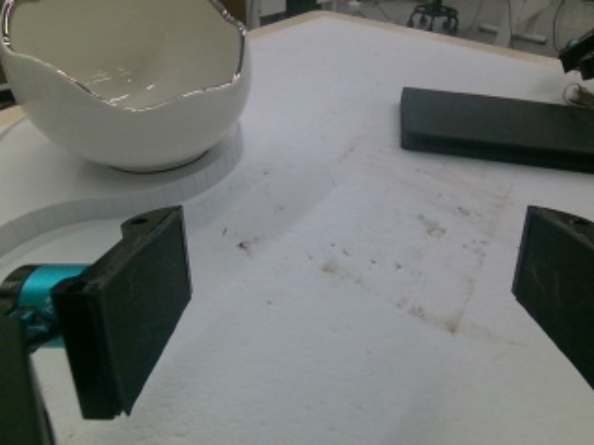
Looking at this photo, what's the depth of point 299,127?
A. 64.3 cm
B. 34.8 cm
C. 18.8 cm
B
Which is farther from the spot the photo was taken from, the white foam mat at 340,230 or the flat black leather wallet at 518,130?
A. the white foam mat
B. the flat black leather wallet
B
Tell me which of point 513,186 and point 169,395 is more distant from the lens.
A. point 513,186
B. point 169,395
A
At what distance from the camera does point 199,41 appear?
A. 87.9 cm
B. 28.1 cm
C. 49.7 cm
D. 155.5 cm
B
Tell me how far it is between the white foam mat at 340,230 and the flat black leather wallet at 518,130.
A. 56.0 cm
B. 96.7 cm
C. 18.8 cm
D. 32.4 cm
C
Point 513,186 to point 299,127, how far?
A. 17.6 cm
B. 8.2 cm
A
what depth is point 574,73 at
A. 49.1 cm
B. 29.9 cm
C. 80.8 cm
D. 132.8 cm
A
